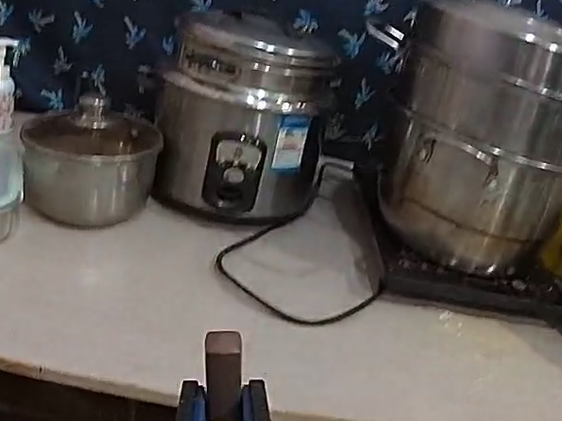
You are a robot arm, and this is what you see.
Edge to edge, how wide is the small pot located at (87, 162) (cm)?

17.0 centimeters

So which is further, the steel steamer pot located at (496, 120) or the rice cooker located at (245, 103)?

the rice cooker

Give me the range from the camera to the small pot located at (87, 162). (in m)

0.681 meters

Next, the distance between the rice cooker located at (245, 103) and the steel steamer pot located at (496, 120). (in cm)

30.1 centimeters

